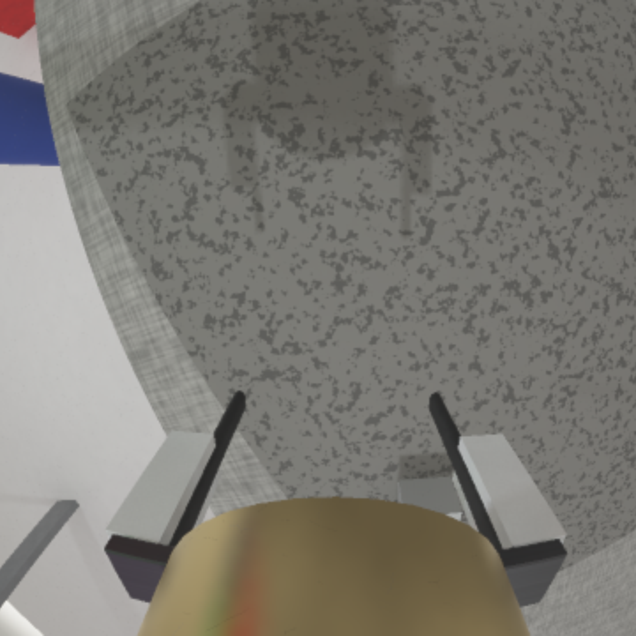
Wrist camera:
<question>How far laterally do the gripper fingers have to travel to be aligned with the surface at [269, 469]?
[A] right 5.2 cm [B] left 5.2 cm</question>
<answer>[B] left 5.2 cm</answer>
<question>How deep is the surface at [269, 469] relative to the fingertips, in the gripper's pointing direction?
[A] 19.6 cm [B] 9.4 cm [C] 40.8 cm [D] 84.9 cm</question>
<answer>[B] 9.4 cm</answer>
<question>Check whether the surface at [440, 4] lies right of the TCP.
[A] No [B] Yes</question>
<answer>[B] Yes</answer>
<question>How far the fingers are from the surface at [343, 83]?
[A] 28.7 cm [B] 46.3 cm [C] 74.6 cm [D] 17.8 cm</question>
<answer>[D] 17.8 cm</answer>
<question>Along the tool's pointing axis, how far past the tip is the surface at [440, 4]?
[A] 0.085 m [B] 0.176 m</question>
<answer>[A] 0.085 m</answer>
